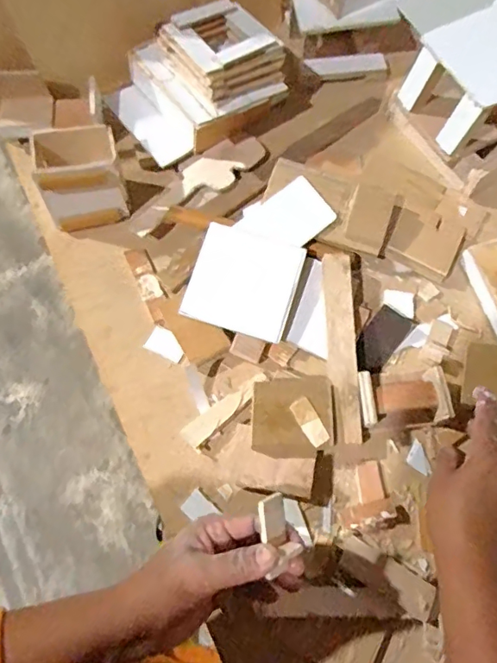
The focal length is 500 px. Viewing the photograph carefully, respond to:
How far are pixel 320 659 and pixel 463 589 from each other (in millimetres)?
135

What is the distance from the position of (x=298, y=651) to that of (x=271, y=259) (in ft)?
1.133

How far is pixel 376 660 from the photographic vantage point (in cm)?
41.0

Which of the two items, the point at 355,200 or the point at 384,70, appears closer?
the point at 355,200

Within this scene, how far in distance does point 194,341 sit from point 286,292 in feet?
0.334

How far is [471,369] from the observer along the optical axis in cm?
46.7

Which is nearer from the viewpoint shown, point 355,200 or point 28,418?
point 355,200

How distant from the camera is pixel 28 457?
4.089 ft

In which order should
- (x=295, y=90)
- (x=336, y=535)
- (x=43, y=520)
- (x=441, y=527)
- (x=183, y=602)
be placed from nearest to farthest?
(x=183, y=602) < (x=441, y=527) < (x=336, y=535) < (x=295, y=90) < (x=43, y=520)

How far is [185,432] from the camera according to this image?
465 mm

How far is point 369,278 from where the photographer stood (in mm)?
535

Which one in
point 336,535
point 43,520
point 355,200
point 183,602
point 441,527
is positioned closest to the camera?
point 183,602

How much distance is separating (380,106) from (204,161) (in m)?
0.230

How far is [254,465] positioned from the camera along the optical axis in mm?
444

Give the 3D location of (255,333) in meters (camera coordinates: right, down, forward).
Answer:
(0.007, 0.002, 0.483)

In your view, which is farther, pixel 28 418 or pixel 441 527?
pixel 28 418

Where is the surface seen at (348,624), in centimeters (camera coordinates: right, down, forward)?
(8.1, 23.8, 40.7)

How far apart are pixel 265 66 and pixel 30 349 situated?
104.6 centimetres

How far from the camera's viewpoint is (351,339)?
1.563 feet

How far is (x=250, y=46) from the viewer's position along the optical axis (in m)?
0.499

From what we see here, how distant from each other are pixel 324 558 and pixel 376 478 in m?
0.084

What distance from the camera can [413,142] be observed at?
59.4 cm

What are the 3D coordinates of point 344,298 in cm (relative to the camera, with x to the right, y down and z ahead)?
(9.4, -3.3, 49.1)
